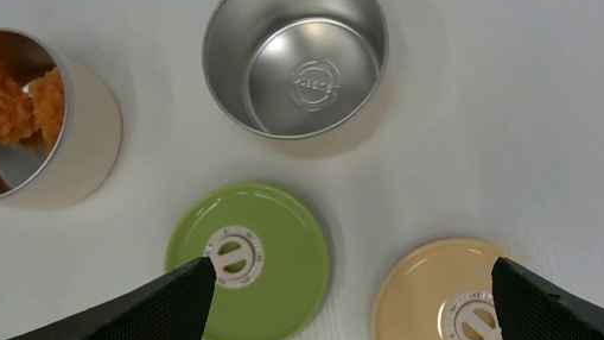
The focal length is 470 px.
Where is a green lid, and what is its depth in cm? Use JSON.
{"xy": [264, 243], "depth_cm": 31.9}
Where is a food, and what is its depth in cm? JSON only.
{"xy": [17, 115], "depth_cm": 32.7}
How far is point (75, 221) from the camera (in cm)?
34.4
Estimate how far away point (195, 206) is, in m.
0.322
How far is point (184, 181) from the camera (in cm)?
34.0
